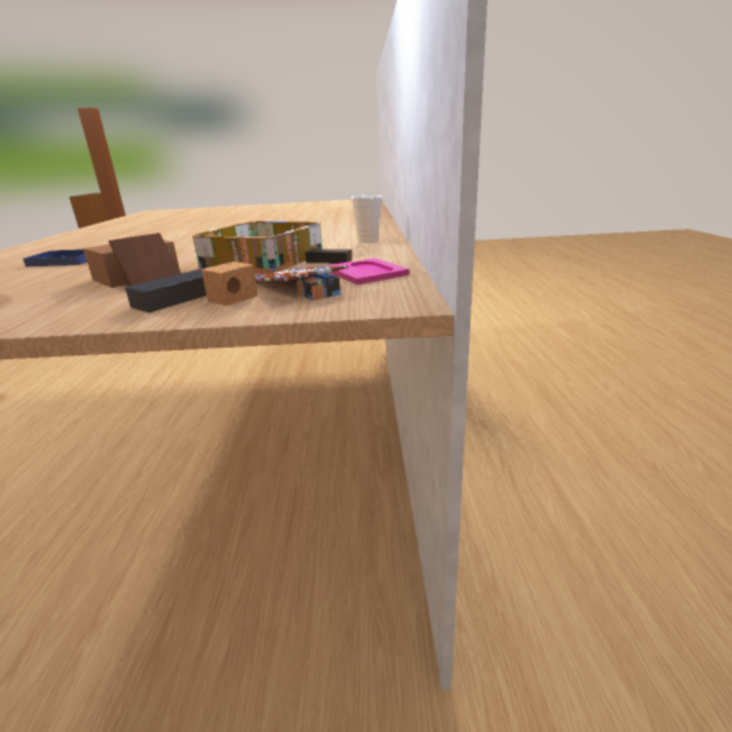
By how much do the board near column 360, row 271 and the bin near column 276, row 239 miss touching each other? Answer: 0.10 m
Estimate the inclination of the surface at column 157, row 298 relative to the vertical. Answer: 0°
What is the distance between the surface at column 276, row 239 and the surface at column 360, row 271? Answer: 0.18 m
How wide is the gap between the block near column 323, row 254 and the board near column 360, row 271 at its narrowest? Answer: 0.03 m
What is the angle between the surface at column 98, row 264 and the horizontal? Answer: 89°
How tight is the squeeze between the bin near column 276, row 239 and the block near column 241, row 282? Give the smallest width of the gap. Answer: 0.13 m
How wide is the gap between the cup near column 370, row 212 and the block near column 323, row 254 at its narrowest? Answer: 0.19 m
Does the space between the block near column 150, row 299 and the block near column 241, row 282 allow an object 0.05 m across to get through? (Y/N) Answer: N
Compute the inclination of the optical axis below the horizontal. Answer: 25°
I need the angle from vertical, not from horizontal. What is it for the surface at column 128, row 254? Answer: 38°
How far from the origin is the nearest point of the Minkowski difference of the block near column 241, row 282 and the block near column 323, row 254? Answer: 0.22 m
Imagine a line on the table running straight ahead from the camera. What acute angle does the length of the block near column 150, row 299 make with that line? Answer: 38°
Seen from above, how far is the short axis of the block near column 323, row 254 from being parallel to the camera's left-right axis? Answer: 72°
